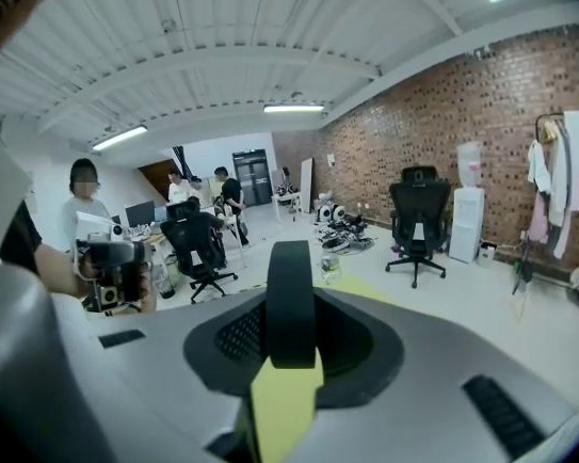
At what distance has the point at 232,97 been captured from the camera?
2.350m

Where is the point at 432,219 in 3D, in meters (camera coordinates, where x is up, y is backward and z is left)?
(0.075, -1.128, -1.254)

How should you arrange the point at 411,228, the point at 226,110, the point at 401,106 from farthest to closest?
the point at 226,110 → the point at 401,106 → the point at 411,228

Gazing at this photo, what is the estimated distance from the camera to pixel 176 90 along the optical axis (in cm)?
165.5

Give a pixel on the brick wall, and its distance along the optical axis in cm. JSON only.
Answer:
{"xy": [433, 136], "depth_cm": 143.7}

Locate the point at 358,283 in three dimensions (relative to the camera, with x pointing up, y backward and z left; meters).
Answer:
(-0.208, -0.596, -0.268)

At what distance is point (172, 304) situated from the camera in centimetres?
170.6

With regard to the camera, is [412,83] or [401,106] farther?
[401,106]

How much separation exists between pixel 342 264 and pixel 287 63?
2.752m

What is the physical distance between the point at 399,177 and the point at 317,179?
2903mm

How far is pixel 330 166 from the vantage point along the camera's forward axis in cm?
399.9

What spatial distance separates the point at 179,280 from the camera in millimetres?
2268

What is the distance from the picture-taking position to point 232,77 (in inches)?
69.12

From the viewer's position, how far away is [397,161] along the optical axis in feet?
7.033

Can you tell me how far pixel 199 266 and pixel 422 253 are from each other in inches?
90.12

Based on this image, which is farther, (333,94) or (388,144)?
(333,94)

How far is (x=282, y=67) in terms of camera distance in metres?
1.707

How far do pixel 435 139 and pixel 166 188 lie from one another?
293.83 inches
